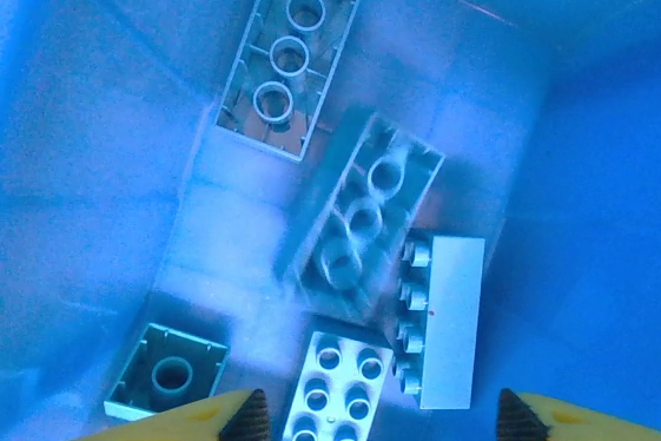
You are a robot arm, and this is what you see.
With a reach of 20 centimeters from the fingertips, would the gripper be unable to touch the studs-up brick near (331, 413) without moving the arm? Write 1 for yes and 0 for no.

0

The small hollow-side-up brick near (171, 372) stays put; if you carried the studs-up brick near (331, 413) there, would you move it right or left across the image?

Left

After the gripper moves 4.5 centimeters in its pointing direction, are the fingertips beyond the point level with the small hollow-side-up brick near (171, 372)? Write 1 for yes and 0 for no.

0

